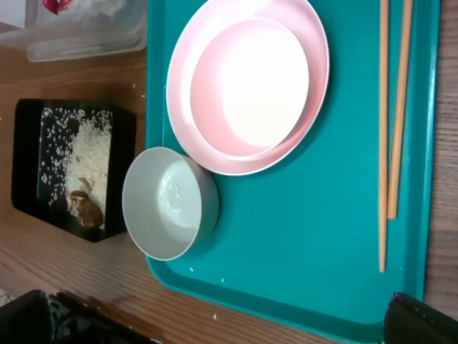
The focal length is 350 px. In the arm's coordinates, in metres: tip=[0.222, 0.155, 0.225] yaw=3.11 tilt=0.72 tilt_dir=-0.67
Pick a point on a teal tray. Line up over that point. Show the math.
Teal tray: at (285, 268)
Spot straight below the gripper: (382, 221)
Gap right in the picture ≈ -0.086 m
Gap up in the picture ≈ -0.054 m
Picture right, in the arm's axes = (cos(yaw), sin(yaw)) = (cos(3.11), sin(3.11)) = (-1.000, 0.032)
Picture up, in the arm's axes = (-sin(yaw), cos(yaw)) = (-0.032, -1.000)
Move = gap right · picture right + gap up · picture up = -0.086 · (-1.000, 0.032) + (-0.054) · (-0.032, -1.000) = (0.088, 0.051) m
Goal = tip + move = (0.222, 0.155) + (0.088, 0.051) = (0.310, 0.206) m
Length of the move = √(0.088² + 0.051²) = 0.102 m
Lined up already (within 0.02 m)? 0.102 ≥ 0.02, so no
